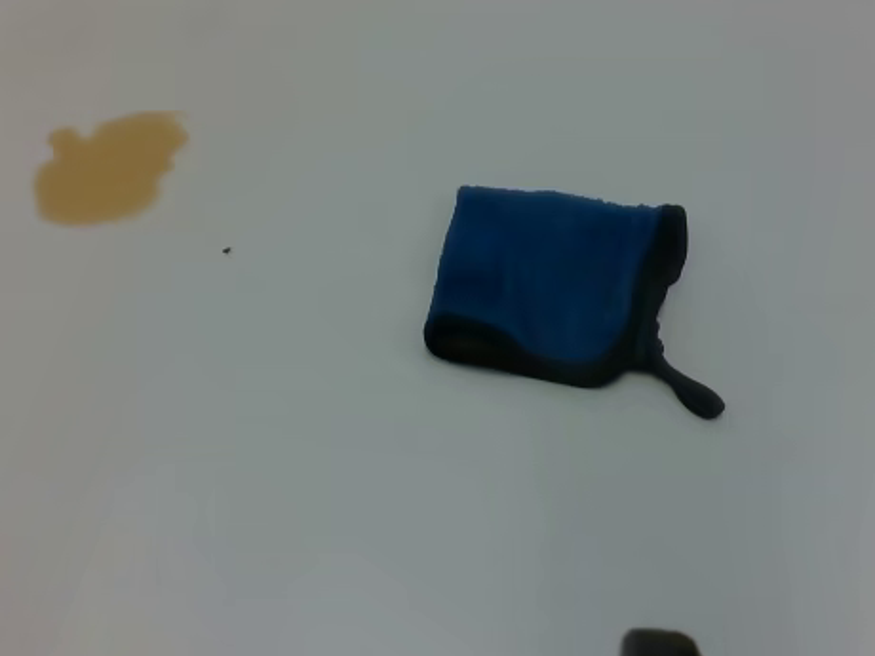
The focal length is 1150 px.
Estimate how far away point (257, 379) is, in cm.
54.6
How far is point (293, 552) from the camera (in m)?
0.500
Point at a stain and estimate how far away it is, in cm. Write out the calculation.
Pixel: (101, 175)
Edge pixels: (35, 185), (173, 157)
Span in pixels = √((173 − 35)² + (185 − 157)²) = 141 px
Actual span ≈ 7.2 cm
Distance = focal length × actual span ÷ span in pixels = 1150 × 7.2 ÷ 141 = 58.7 cm
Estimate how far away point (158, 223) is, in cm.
59.5
